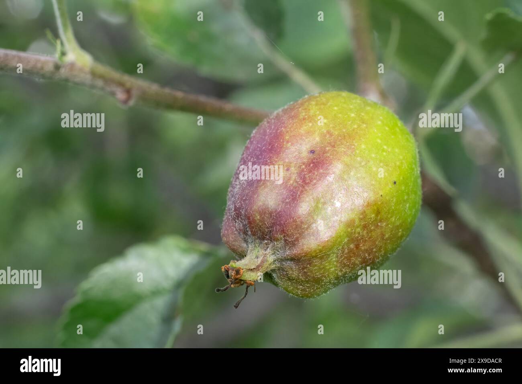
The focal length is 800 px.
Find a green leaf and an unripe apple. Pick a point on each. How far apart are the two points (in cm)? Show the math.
Green leaf: pixel (135, 299), depth ~ 14.9 cm
Unripe apple: pixel (321, 194), depth ~ 10.9 cm
Gap across the image ~ 3.7 cm
Depth gap = 14.9 - 10.9 = 4.0 cm
Straight-line distance = sqrt(gap across the image**2 + depth gap**2) = sqrt(3.7**2 + 4.0**2) = 5.4 cm
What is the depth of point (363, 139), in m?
0.113
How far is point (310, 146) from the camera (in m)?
0.112
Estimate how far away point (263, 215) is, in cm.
11.1
